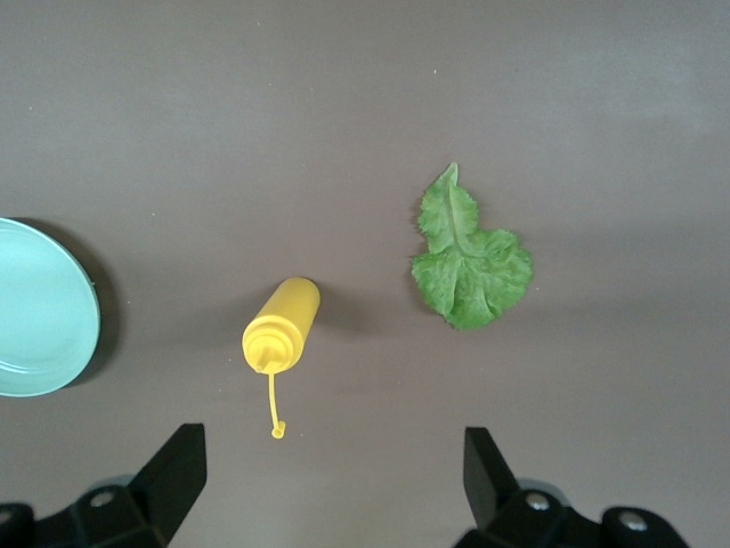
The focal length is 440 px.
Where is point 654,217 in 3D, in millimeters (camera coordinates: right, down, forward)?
(299, -61, 457)

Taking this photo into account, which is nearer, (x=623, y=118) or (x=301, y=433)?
(x=623, y=118)

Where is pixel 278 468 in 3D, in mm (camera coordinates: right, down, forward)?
(-109, 234, 535)

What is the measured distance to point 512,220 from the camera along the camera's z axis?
1.506 feet

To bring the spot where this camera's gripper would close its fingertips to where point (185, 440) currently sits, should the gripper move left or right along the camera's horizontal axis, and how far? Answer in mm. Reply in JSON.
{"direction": "left", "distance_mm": 45}

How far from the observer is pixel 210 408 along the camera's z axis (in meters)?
0.52

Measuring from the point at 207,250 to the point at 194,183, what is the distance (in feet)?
0.23

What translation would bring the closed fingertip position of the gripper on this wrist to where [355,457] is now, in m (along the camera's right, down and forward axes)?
(-0.004, 0.159, 0.367)

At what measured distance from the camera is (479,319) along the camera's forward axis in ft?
1.53

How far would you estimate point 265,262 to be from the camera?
0.47 metres

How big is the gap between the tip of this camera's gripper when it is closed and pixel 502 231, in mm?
316

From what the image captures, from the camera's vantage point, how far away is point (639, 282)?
47.4 cm

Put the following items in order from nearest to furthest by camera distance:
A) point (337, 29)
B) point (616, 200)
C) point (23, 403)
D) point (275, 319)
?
point (275, 319) → point (337, 29) → point (616, 200) → point (23, 403)

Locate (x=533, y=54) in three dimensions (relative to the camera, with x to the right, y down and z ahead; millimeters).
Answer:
(158, -212, 419)

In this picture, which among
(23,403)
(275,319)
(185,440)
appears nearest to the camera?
(185,440)

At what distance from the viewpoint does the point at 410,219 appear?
18.09 inches

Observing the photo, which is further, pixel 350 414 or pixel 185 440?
pixel 350 414

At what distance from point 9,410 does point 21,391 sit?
5.8 centimetres

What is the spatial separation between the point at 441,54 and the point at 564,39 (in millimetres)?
116

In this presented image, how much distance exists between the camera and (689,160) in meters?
0.44

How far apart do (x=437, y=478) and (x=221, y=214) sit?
0.40m

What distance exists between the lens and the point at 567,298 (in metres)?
0.48

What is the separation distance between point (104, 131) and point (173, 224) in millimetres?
111

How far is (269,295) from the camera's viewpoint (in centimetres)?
48.0

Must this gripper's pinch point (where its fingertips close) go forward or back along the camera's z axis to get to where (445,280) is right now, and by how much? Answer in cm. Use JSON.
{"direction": "forward", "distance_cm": 29.0}

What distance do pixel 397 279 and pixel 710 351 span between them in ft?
1.20

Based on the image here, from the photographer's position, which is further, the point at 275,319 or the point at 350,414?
the point at 350,414
